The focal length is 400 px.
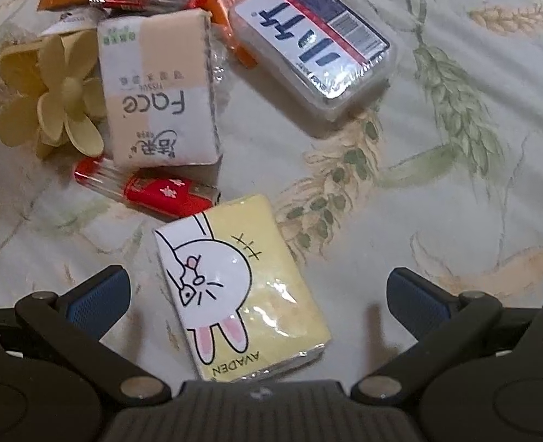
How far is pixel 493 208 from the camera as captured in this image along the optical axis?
0.187 meters

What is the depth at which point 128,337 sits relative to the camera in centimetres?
18.2

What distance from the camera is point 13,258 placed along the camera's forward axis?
19.4 cm

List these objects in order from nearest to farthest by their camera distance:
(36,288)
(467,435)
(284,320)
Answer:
(467,435), (284,320), (36,288)

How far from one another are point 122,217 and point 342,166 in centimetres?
11.8

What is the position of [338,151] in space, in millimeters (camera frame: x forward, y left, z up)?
(199, -35, 35)

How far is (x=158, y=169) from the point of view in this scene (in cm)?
19.9

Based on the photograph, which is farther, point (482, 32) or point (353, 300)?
point (482, 32)

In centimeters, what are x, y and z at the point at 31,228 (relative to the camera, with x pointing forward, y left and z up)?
(19.8, 13.8, -0.9)

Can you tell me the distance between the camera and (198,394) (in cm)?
5.6

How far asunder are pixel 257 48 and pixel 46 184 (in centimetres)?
14.7

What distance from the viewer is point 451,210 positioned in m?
0.188

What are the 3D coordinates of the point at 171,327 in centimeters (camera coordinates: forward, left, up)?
(18.2, 4.7, -5.3)

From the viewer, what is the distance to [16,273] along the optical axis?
0.629ft

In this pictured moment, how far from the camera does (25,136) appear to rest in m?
0.180

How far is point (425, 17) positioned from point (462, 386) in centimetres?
23.4

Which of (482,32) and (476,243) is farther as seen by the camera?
(482,32)

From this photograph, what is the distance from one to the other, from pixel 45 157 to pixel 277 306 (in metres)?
0.162

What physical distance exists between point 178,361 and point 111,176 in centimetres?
10.4

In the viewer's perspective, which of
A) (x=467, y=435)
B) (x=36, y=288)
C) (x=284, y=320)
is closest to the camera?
(x=467, y=435)

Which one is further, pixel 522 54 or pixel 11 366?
pixel 522 54

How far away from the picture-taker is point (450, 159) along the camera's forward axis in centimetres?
19.4

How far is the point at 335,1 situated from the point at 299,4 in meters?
0.021
